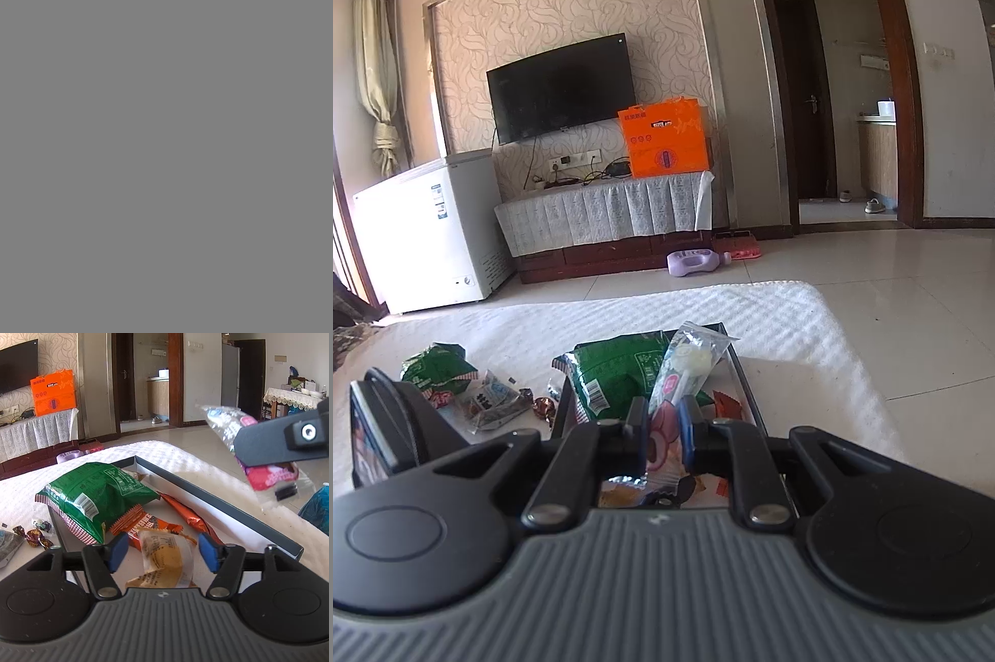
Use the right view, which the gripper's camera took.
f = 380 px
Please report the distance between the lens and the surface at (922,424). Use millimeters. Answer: 826mm
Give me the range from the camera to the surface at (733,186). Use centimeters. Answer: 218.8cm
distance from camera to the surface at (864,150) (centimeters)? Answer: 293.4cm
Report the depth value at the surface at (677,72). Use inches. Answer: 74.6in
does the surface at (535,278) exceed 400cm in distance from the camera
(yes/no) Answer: no
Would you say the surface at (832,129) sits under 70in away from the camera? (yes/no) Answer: no
